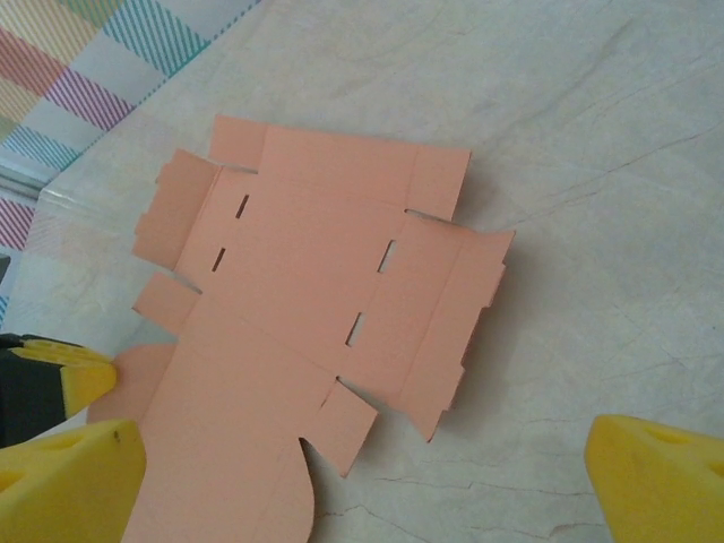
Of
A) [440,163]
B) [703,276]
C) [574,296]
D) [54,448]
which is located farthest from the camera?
[440,163]

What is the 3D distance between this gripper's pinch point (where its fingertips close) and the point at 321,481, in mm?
165

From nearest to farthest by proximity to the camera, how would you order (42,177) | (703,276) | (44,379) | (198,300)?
(703,276) < (44,379) < (198,300) < (42,177)

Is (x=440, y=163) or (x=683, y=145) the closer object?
(x=683, y=145)

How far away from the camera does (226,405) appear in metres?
0.290

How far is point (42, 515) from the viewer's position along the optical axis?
0.067 metres

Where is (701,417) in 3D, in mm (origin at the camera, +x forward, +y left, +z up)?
(150, -118, -49)

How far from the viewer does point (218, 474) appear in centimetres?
27.9

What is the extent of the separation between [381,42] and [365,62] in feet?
0.057

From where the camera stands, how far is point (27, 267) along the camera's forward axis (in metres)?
0.699

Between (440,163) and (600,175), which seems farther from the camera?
(440,163)

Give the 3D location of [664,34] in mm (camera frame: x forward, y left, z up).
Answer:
(194, -136, 105)

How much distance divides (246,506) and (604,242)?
9.37 inches

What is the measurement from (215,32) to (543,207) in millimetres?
476

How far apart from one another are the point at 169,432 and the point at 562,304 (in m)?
0.272

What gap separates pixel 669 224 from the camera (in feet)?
0.565

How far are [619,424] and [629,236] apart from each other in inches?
4.83

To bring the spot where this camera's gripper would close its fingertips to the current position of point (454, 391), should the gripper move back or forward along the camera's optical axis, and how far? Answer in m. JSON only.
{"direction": "forward", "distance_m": 0.099}

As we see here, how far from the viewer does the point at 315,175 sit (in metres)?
0.298

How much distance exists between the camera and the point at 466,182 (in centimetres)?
23.6

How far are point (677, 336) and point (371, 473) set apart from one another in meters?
0.147

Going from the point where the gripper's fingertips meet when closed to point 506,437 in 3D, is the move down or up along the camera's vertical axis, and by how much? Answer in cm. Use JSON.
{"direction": "down", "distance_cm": 3.4}

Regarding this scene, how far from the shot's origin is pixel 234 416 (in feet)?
0.931

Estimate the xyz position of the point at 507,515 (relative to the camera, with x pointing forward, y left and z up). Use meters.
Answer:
(0.178, -0.061, -0.098)

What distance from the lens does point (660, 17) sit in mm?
198

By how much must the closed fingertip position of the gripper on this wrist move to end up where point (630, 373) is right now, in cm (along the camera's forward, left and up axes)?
(7.3, -10.2, -0.3)

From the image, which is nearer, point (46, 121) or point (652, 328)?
point (652, 328)
